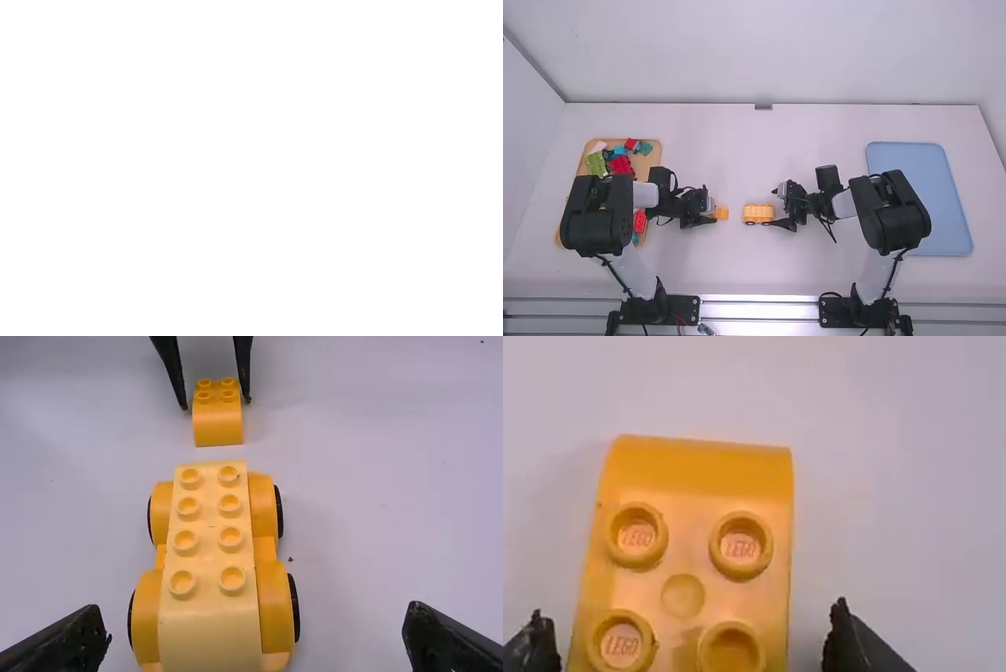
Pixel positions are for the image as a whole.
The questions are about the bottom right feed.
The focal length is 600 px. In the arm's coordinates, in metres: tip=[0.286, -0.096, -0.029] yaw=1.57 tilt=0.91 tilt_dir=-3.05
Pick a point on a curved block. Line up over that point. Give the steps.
Curved block: pixel (682, 597)
Spot straight below the gripper: (685, 651)
Error right in the picture ≈ 0.000 m
Error up in the picture ≈ 0.007 m
Picture right, in the arm's axes = (cos(yaw), sin(yaw)) = (cos(1.57), sin(1.57)) = (0.001, 1.000)
Picture up, in the arm's axes = (-sin(yaw), cos(yaw)) = (-1.000, 0.001)
Move = error right × picture right + error up × picture up = 0.000 × (0.001, 1.000) + 0.007 × (-1.000, 0.001) = (-0.007, 0.000) m
New position = tip + move = (0.286, -0.096) + (-0.007, 0.000) = (0.279, -0.096) m
Length of the move = √((-0.007)² + 0.000²) = 0.007 m
Lined up already (within 0.02 m)? 0.007 < 0.02, so yes
